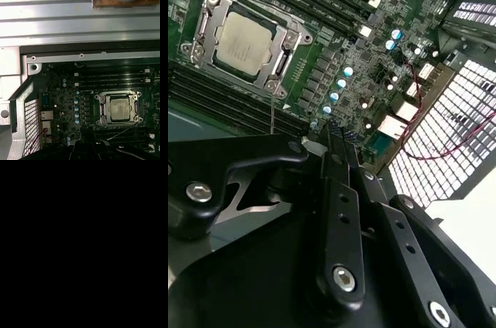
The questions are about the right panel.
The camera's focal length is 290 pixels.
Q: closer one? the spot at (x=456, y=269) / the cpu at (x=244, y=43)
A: the spot at (x=456, y=269)
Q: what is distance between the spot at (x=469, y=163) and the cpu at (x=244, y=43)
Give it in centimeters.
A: 19.7cm
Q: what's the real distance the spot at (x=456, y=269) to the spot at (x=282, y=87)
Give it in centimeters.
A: 21.9cm
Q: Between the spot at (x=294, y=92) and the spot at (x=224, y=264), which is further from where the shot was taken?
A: the spot at (x=294, y=92)
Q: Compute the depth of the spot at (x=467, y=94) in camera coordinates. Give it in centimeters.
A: 20.5cm
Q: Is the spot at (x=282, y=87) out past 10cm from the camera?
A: yes
